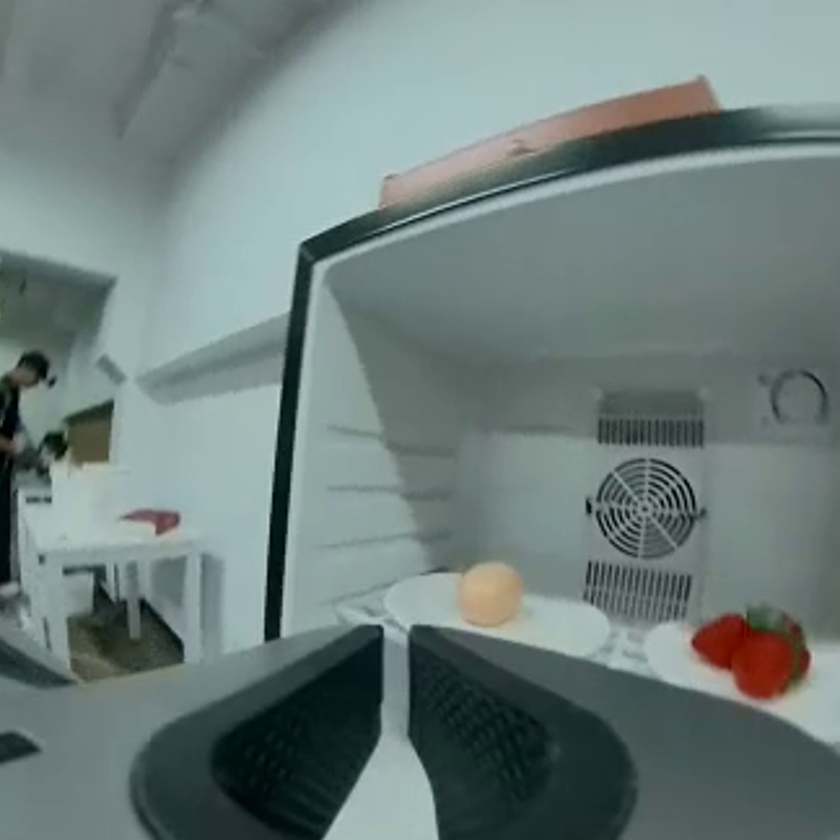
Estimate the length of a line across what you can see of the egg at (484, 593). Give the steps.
Real span ≈ 4.3 cm
Endpoints: (457, 593), (522, 593)
Span in pixels = 522 − 457 = 65 px
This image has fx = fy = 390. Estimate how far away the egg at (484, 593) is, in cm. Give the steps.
Distance from the camera = focal length × real span / span in pixels = 390 × 4.3 / 65 = 25.8 cm
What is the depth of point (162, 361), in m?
1.767
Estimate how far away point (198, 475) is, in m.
1.636
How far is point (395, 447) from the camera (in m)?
0.312
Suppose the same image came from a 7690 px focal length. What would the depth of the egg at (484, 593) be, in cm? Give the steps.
Distance from the camera = focal length × real span / span in pixels = 7690 × 4.3 / 65 = 508.7 cm
